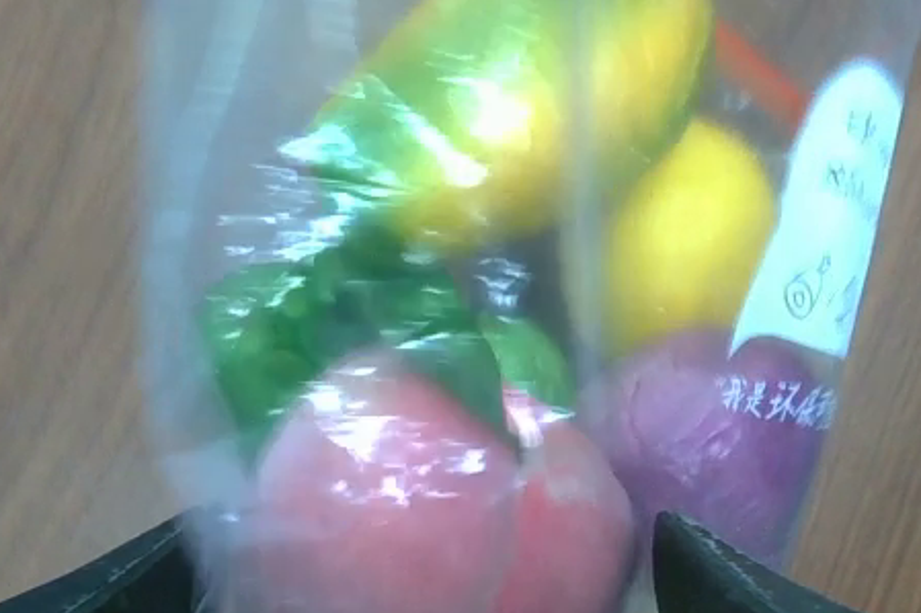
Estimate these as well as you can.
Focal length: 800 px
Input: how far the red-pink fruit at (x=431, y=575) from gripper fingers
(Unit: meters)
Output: 0.024 m
